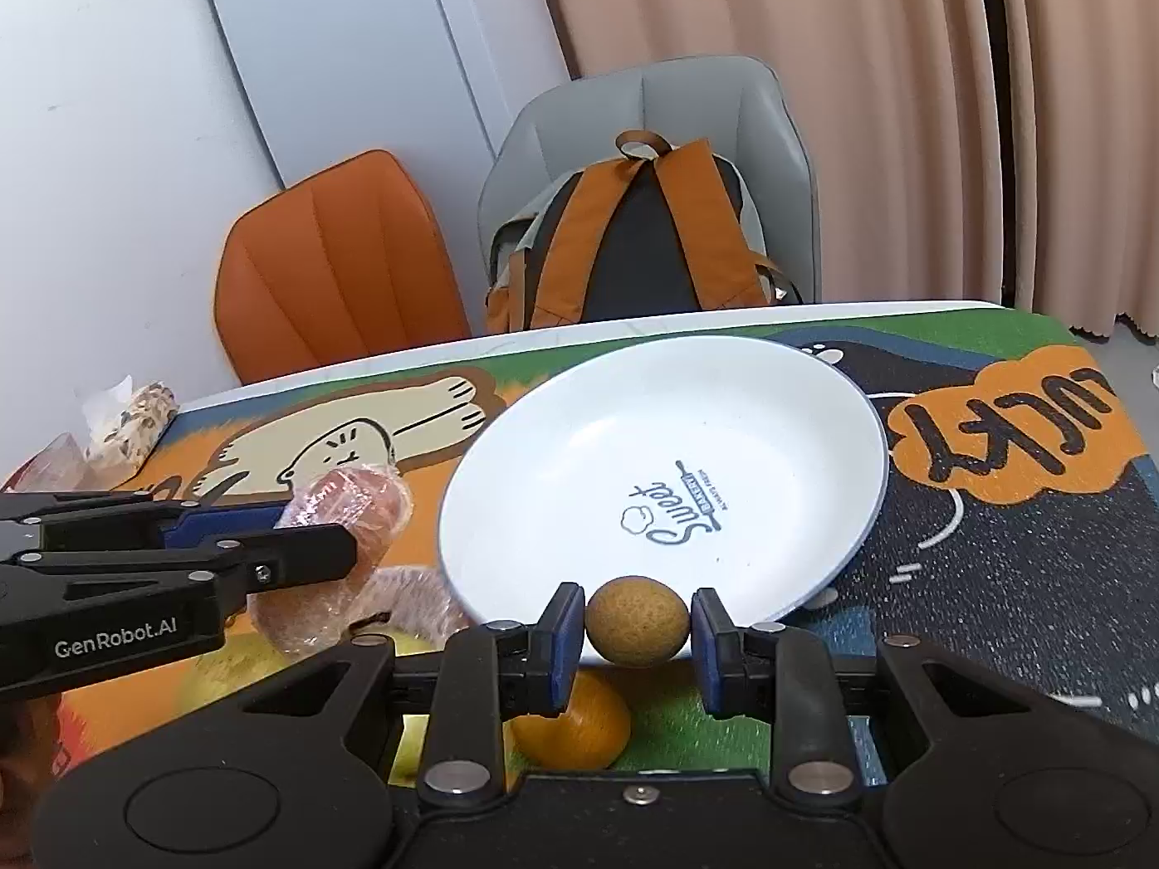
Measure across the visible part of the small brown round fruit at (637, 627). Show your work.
Real span: about 2.1 cm
Endpoints: (637, 576), (637, 666)
Span in the image = 666 - 576 = 90 px
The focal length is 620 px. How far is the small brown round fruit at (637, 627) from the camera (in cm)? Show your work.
Depth = focal length * real span / span in the image = 620 * 2.1 / 90 = 14.5 cm
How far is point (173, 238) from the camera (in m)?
0.84
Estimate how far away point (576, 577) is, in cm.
28.0
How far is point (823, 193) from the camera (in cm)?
135.4
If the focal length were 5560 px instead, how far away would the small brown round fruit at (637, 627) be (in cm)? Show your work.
Depth = focal length * real span / span in the image = 5560 * 2.1 / 90 = 129.7 cm
